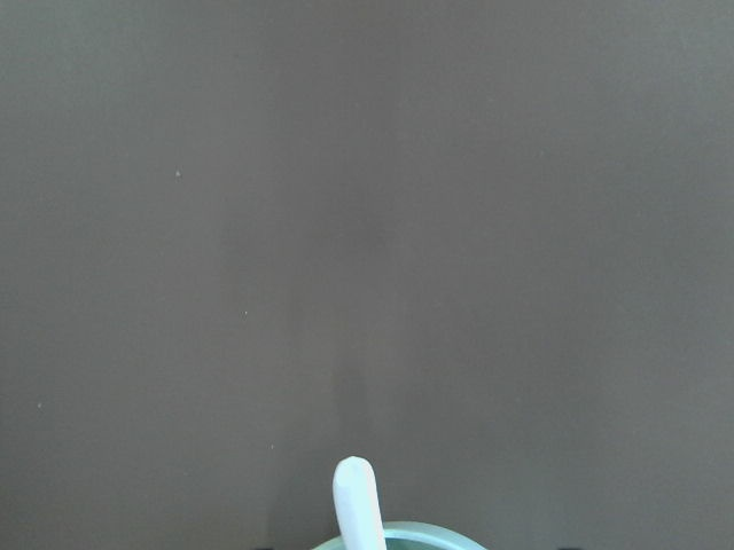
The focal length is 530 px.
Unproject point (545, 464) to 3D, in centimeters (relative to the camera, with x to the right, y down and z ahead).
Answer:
(8.3, 9.0, 24.9)

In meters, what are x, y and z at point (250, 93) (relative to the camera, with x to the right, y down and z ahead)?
(-0.069, -0.105, 0.310)

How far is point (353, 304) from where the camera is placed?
0.282 metres

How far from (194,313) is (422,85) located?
0.181m

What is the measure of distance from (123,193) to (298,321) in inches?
5.66

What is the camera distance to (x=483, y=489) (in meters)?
0.256

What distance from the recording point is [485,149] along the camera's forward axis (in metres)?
0.268

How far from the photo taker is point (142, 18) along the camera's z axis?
0.336 meters

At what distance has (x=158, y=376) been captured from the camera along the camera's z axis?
31.4cm

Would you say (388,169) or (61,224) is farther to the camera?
(61,224)

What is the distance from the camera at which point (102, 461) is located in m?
0.321

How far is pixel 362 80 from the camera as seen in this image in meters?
0.290

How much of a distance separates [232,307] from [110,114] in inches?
6.04

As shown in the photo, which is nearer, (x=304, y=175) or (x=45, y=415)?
(x=304, y=175)

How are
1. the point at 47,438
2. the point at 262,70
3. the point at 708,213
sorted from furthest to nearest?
the point at 47,438 → the point at 262,70 → the point at 708,213

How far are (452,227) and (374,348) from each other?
75 millimetres

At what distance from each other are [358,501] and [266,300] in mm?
126

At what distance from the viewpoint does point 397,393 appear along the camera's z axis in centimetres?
27.2

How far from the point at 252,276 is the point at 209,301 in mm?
31

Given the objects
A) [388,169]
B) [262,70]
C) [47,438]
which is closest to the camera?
[388,169]

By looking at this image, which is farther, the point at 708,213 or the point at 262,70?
the point at 262,70

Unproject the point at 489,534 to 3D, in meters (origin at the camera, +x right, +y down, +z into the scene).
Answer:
(0.058, 0.125, 0.254)

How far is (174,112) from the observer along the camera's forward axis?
1.063 ft
